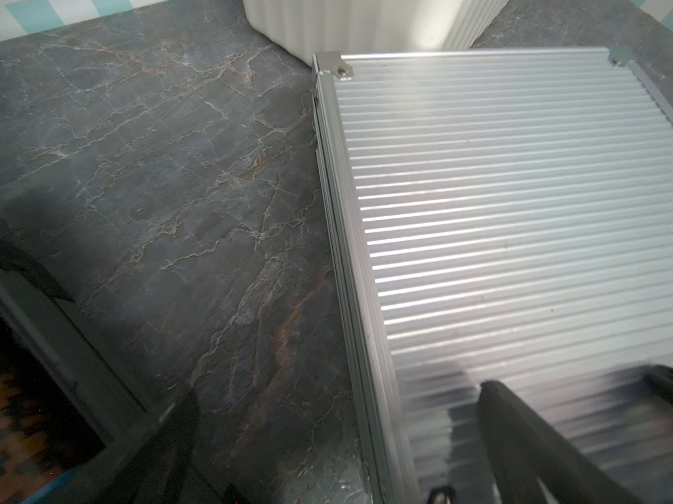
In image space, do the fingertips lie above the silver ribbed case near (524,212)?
No.
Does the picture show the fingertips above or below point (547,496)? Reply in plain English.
In the picture, the fingertips are above point (547,496).
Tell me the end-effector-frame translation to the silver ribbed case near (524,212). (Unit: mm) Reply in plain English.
85 millimetres right, 39 millimetres up and 59 millimetres forward, relative to the hand.
